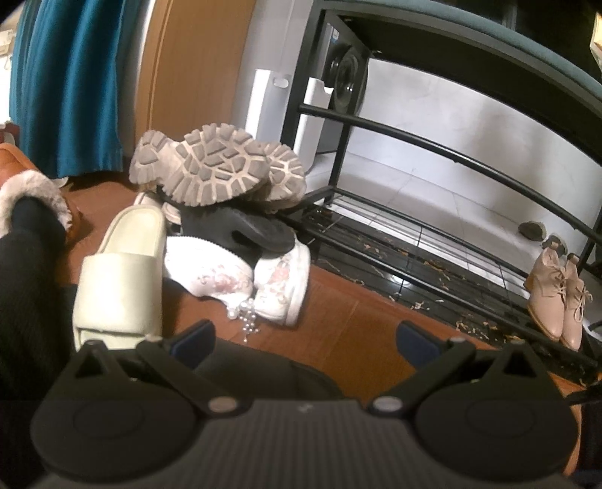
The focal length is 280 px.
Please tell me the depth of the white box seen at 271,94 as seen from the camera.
72.3 cm
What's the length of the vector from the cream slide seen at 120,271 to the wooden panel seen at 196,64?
59.3 cm
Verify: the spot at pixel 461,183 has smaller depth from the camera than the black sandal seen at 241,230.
no
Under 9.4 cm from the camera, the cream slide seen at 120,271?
no
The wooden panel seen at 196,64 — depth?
54.0 cm
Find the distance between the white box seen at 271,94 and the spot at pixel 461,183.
130.7 cm
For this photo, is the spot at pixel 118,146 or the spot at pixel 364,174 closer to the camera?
the spot at pixel 118,146
